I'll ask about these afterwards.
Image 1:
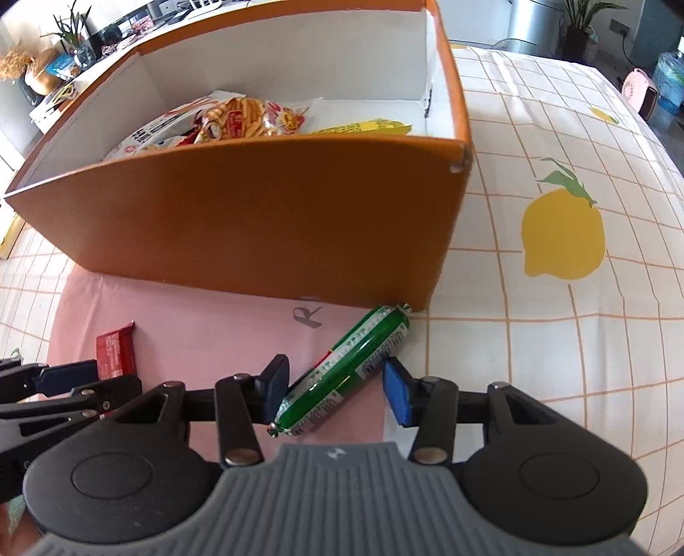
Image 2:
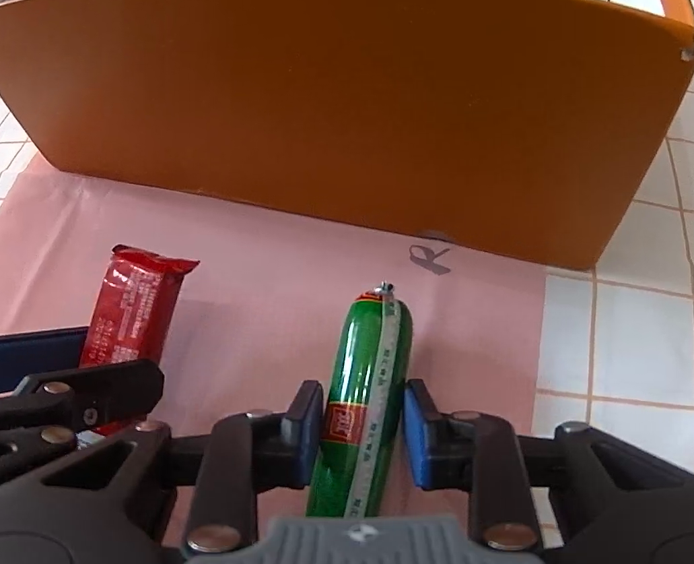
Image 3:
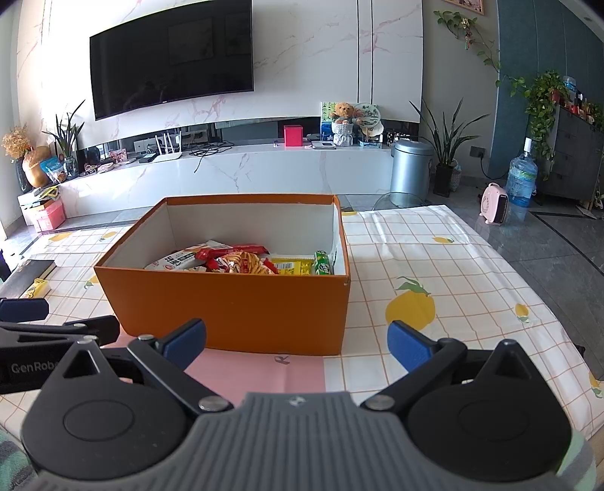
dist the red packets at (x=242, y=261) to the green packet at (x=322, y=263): 12.9 cm
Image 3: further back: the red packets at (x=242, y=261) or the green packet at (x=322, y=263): the green packet
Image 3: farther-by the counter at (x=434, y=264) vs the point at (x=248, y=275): 20.5 cm
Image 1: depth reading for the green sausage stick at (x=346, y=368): 12.9 cm
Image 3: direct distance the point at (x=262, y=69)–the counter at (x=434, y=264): 172.6 cm
